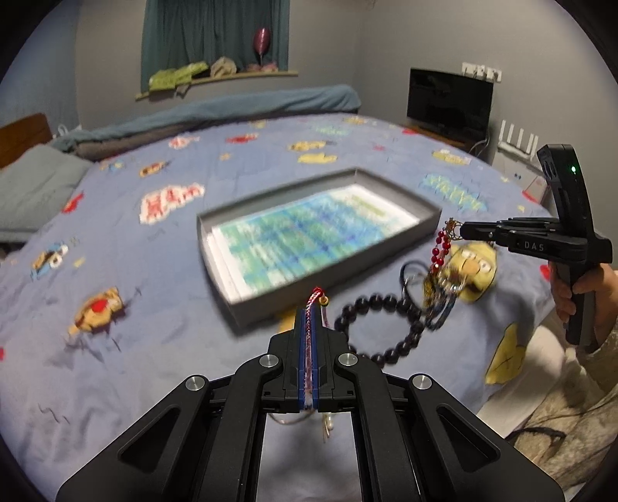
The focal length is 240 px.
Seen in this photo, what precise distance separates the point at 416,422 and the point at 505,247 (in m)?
0.403

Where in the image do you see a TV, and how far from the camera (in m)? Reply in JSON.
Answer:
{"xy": [450, 104], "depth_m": 1.168}

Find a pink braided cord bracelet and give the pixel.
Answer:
(309, 336)

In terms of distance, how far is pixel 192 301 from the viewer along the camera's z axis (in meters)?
0.232

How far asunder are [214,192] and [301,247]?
253 millimetres

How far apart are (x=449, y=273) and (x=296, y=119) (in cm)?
109.2

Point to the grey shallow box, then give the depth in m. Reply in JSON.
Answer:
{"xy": [336, 270], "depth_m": 0.228}

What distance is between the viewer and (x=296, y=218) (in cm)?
34.9

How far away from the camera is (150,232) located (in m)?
0.335

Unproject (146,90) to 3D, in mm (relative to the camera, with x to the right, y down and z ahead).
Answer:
(-1482, -1502, 1380)

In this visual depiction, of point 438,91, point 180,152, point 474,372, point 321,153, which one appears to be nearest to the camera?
point 474,372

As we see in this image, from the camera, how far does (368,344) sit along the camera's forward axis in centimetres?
20.9

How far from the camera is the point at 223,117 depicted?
3.346 feet

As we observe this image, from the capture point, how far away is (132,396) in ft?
0.458

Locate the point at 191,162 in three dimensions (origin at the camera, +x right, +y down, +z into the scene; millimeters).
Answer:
(-348, -273, 602)

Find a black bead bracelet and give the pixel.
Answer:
[382, 328]

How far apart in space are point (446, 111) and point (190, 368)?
1848 mm

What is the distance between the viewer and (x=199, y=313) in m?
0.219

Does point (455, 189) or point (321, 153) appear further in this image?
point (321, 153)

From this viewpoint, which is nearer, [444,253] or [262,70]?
[444,253]

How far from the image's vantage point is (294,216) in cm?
35.3
